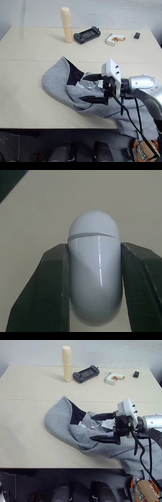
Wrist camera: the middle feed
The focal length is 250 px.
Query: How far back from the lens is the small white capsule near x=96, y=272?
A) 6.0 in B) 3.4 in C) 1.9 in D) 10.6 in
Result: B
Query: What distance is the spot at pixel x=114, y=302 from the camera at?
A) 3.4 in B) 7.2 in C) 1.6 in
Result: A
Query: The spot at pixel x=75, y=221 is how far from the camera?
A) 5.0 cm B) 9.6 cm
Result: B
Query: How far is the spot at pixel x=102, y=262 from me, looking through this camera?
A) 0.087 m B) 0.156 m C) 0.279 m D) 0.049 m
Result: A
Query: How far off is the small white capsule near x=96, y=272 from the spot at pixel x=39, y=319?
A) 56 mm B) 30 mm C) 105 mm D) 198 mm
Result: B
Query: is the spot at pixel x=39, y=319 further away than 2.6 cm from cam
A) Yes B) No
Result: A
